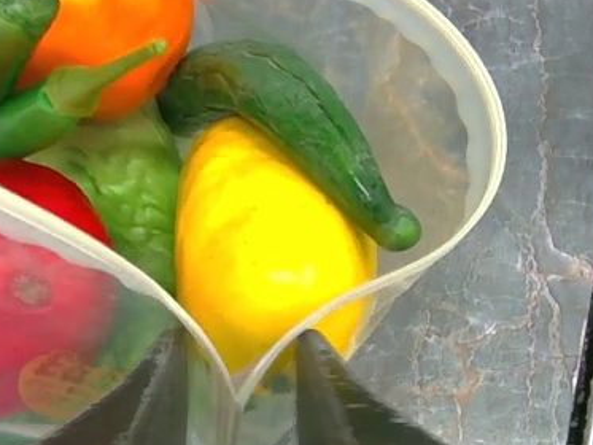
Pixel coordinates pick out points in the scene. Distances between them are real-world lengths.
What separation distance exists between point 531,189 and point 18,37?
0.848 ft

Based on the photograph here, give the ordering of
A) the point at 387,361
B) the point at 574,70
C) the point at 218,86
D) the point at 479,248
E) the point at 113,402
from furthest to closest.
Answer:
the point at 574,70 → the point at 479,248 → the point at 387,361 → the point at 218,86 → the point at 113,402

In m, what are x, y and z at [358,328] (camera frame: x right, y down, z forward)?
(0.014, 0.025, 0.163)

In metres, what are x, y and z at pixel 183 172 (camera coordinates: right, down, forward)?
(-0.030, -0.013, 0.178)

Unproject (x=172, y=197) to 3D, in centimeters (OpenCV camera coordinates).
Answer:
(-3.2, -0.6, 17.4)

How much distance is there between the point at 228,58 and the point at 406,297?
169mm

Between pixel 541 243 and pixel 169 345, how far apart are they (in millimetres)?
229

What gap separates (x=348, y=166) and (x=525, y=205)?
0.188 m

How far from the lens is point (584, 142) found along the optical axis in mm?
338

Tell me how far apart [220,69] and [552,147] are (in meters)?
0.218

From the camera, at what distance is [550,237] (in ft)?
1.036

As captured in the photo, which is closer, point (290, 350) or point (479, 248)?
point (290, 350)

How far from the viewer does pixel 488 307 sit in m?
0.303

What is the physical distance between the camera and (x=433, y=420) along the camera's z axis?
282 millimetres

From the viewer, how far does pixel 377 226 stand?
161mm

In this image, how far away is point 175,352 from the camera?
127 mm

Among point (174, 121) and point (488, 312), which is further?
point (488, 312)

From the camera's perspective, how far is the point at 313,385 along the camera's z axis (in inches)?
4.37

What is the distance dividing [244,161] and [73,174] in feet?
0.137

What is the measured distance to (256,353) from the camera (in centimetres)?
15.0

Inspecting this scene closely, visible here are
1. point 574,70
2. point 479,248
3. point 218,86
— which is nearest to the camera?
point 218,86

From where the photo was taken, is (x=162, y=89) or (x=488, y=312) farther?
(x=488, y=312)

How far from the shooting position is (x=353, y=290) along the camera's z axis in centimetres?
15.1
